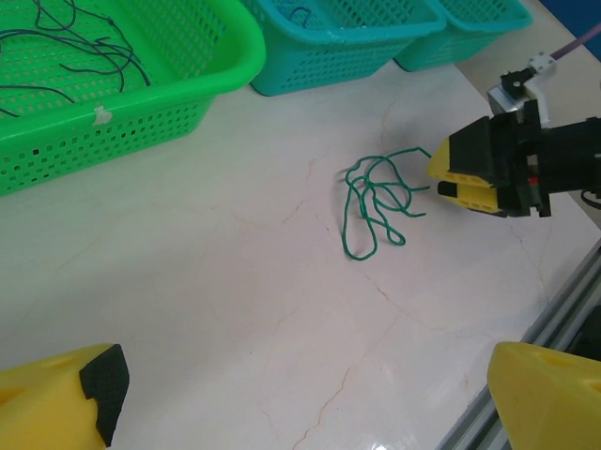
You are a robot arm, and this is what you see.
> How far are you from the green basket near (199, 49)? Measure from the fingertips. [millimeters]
That's about 306 mm.
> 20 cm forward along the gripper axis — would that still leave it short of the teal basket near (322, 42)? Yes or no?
Yes
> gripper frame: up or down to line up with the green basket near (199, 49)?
Go up.
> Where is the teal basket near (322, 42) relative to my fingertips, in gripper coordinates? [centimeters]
Move the gripper 1.4 cm to the right, 7.6 cm up and 27.2 cm forward.
